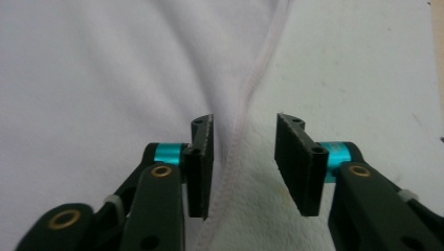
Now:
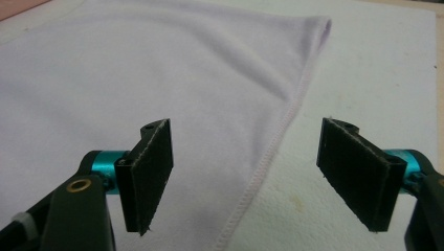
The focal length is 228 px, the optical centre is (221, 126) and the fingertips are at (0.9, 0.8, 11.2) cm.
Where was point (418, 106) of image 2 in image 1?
[414, 53]
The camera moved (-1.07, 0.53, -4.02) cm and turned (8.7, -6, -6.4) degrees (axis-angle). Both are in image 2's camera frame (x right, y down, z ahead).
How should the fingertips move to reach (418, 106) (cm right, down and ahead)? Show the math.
Match in image 1: (414, 53)
Lens distortion: small
With the camera's turn undone = (414, 53) rotated by (-8.7, 6, 6.4) degrees = (458, 109)
Parallax in x = 458 - 418 = 40 px
Pixels from centre = 458 - 221 = 237 px
Depth = (focal length · move right - pixels from centre · move ahead) / parallax = (228 · (-1.07) - 237 · (-4.02)) / 40 = (-243.96 - (-952.74)) / 40 = 708.78 / 40 = 17.7 cm
Right of the camera ≈ 15.5 cm
Down from the camera ≈ -1.6 cm
From the fingertips = (right, down, depth) - fingertips = (15.5, -1.6, 17.7) - (0.9, 0.8, 11.2) = (14.6, -2.4, 6.5) cm
Is that point where the fingertips would close? no
